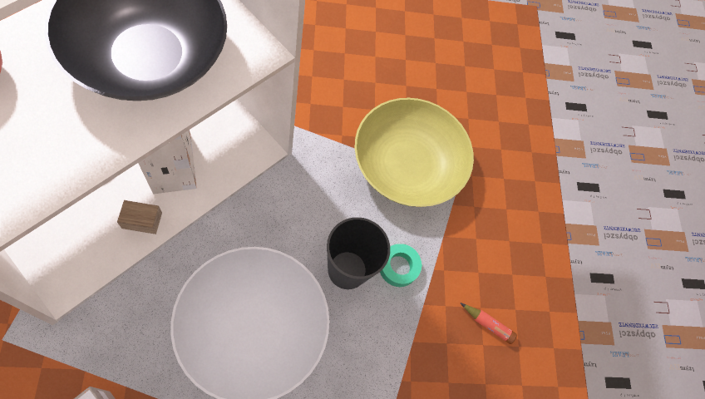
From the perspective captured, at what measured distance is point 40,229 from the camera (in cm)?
74.0

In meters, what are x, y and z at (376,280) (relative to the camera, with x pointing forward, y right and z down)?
(0.785, 0.033, 0.114)

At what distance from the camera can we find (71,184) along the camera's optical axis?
0.528 metres

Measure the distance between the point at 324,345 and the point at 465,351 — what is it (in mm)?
207

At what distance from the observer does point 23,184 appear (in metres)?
0.521

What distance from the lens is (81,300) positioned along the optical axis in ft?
2.340

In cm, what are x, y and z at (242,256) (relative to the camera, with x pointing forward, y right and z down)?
(72.4, -14.2, 7.4)

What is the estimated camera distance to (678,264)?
75.41 inches

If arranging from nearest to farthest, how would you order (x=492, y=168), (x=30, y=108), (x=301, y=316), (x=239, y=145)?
(x=30, y=108), (x=301, y=316), (x=239, y=145), (x=492, y=168)

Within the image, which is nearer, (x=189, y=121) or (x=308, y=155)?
(x=189, y=121)

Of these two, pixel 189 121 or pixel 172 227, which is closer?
pixel 189 121

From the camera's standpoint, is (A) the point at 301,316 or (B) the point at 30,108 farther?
(A) the point at 301,316

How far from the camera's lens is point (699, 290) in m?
1.889

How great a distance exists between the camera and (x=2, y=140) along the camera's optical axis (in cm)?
53.5

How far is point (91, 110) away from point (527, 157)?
638 mm

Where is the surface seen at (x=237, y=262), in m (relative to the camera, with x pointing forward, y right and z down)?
(0.728, -0.149, 0.081)

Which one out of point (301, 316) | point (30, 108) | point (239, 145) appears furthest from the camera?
point (239, 145)

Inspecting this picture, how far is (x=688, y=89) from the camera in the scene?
2.220m

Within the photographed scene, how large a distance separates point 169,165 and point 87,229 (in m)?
0.153

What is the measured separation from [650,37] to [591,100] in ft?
1.486

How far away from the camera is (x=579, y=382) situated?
0.771 m

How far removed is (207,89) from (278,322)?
1.057ft

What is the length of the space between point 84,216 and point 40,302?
0.124 metres
